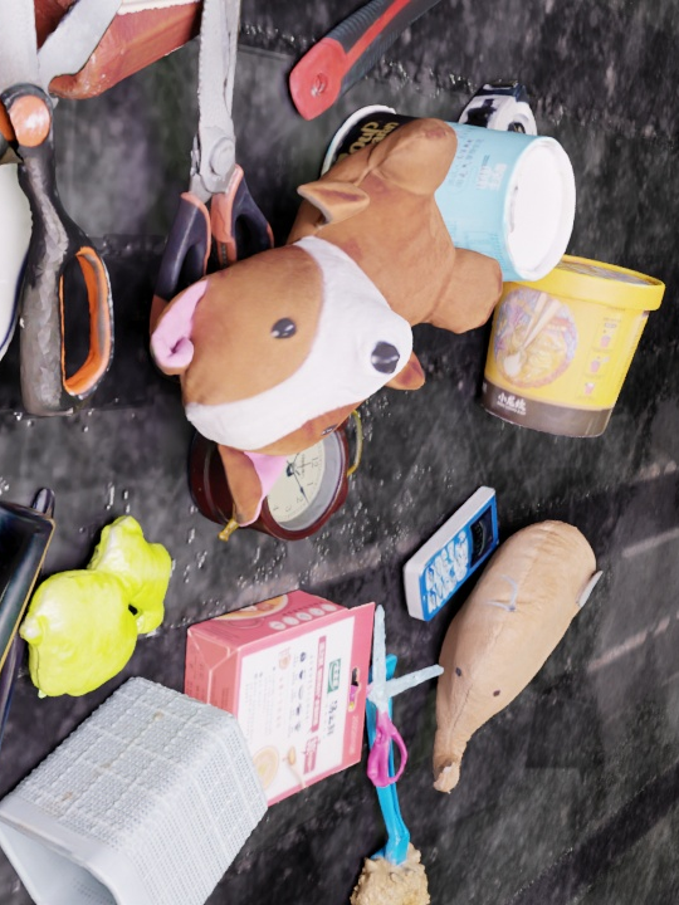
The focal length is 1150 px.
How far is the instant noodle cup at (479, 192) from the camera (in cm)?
67.3
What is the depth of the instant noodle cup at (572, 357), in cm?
83.1
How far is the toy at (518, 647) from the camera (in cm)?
88.0
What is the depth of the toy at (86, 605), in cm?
57.8
